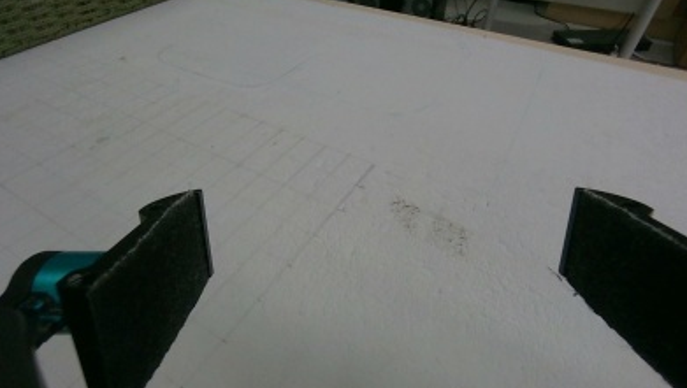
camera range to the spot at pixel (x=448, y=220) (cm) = 22
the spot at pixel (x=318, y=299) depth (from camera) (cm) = 19
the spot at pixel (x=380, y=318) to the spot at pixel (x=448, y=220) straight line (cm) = 8
